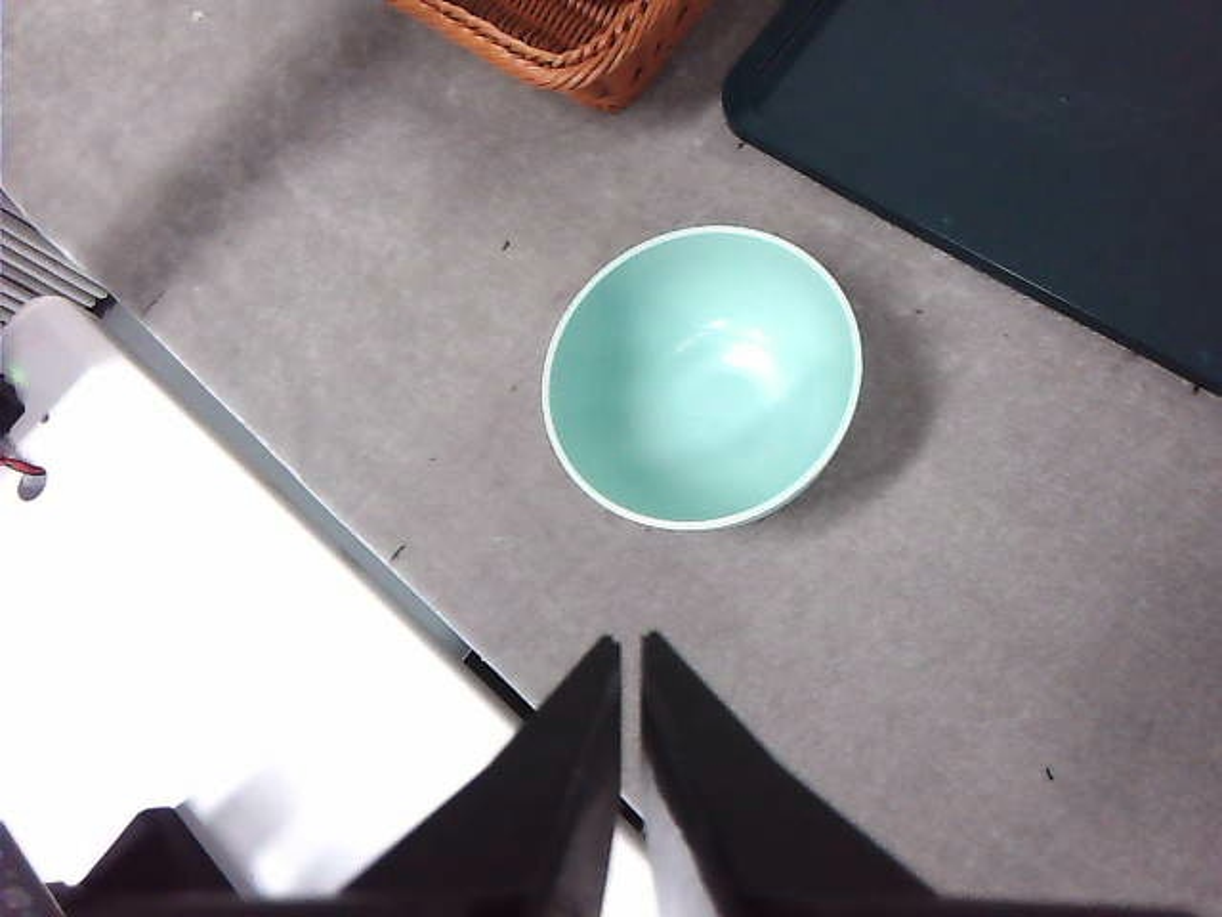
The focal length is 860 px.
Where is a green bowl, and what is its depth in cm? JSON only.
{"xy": [705, 375], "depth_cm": 37.0}
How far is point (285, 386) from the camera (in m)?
0.441
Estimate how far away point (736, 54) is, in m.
0.422
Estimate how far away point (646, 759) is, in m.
0.112
